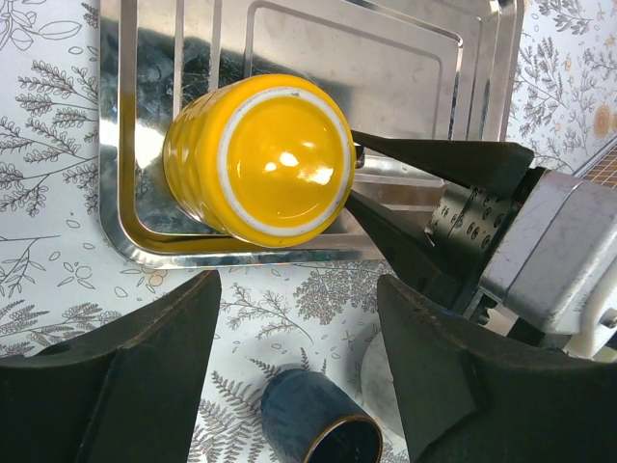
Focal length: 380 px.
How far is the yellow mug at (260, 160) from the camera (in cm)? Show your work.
Physical size ≈ 7.8 cm
Opposite edges: (233, 84), (290, 245)
Apparent size = sqrt((290 - 233)^2 + (245 - 84)^2) = 171 px
Distance from the camera = focal length * physical size / apparent size = 380 * 7.8 / 171 = 17.3 cm
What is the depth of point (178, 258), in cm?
23.6
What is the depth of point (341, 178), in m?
0.194
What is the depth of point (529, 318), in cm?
14.5
